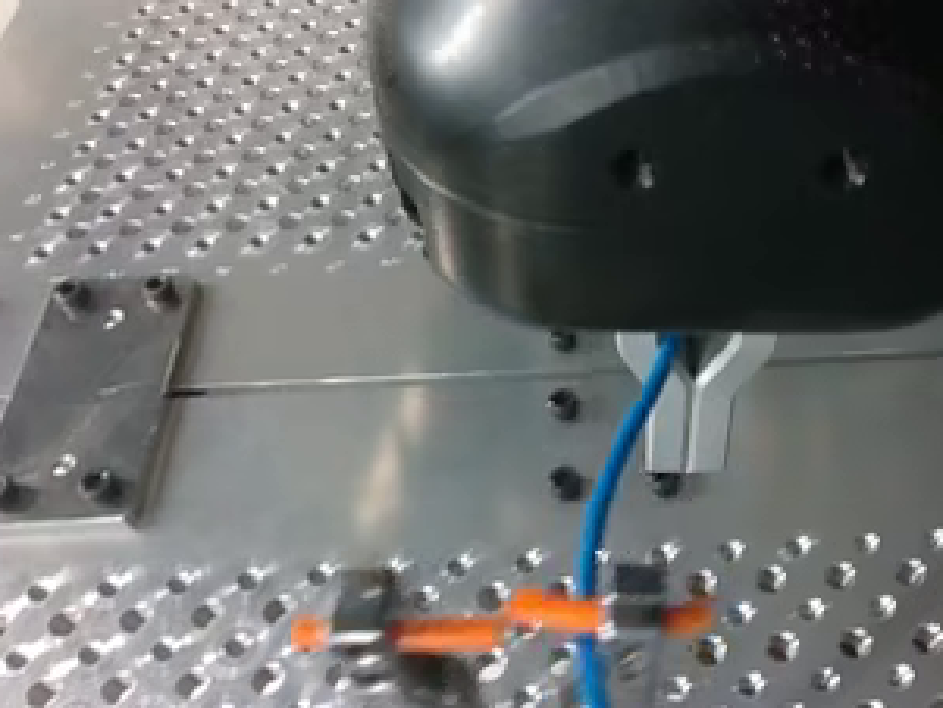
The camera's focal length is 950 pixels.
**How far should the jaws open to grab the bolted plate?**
5.4cm

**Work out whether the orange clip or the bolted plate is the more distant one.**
the bolted plate

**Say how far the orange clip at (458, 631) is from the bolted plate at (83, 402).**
26.6cm

